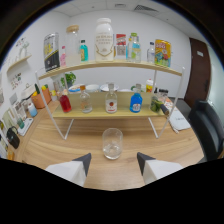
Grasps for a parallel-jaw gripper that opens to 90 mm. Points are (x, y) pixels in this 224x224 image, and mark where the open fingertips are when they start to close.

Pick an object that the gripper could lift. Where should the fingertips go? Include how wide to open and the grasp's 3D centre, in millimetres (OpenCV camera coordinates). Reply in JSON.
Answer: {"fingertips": [[99, 141], [125, 140]], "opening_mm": 83, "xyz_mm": [1, 92, 272]}

